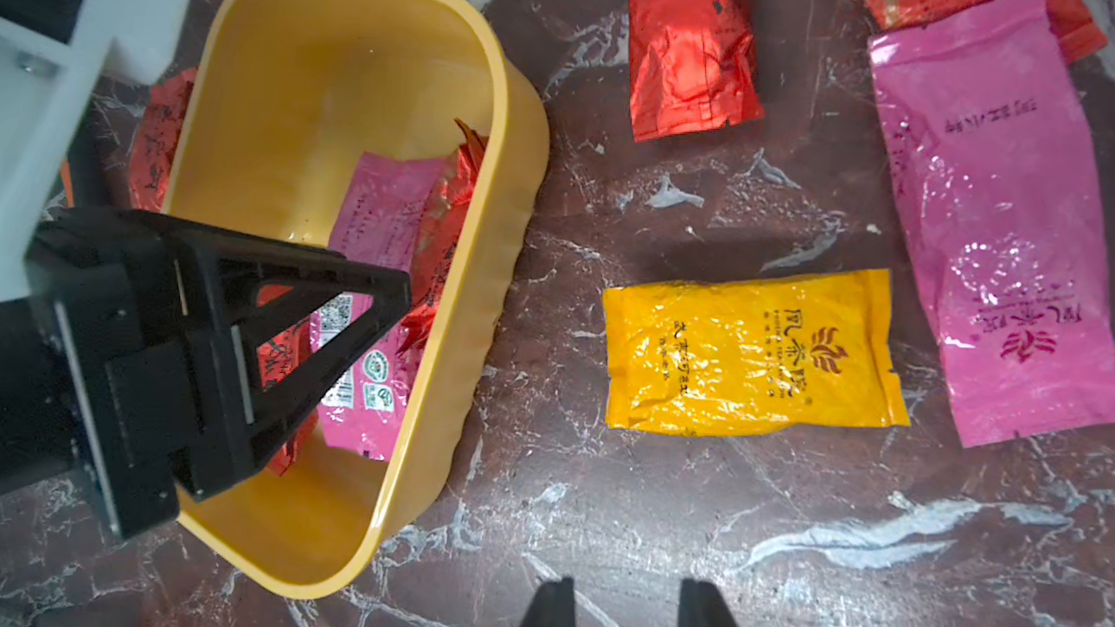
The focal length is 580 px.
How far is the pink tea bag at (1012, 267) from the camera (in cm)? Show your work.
True size: about 13.8 cm
Edges: (963, 11), (1044, 432)
Size in the image = sqrt((1044 - 963)^2 + (432 - 11)^2) = 429 px
Distance from the camera = focal length * true size / size in the image = 580 * 13.8 / 429 = 18.7 cm
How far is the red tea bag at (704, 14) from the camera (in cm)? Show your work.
True size: about 4.7 cm
Edges: (629, 19), (746, 12)
Size in the image = sqrt((746 - 629)^2 + (19 - 12)^2) = 117 px
Distance from the camera = focal length * true size / size in the image = 580 * 4.7 / 117 = 23.3 cm
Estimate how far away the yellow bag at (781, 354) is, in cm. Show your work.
True size: about 10.6 cm
Edges: (609, 365), (888, 348)
Size in the image = sqrt((888 - 609)^2 + (365 - 348)^2) = 280 px
Distance from the camera = focal length * true size / size in the image = 580 * 10.6 / 280 = 22.0 cm
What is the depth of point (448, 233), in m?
0.241
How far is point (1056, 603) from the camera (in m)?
0.214
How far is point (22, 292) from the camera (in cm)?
14.5
